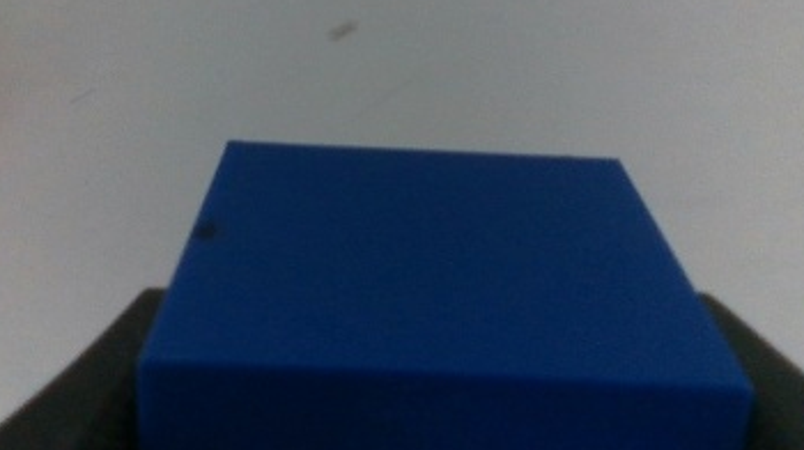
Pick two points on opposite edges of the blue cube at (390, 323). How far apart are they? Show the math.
Physical size: about 5.6 cm
Edges: (157, 323), (710, 323)
Size in the image = 710 - 157 = 553 px
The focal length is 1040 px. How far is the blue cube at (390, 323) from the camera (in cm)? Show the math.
Depth = focal length * physical size / size in the image = 1040 * 5.6 / 553 = 10.5 cm
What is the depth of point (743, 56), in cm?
26.7
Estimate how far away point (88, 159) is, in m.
0.284
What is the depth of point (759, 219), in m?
0.275
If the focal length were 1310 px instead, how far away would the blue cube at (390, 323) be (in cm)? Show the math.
Depth = focal length * physical size / size in the image = 1310 * 5.6 / 553 = 13.3 cm
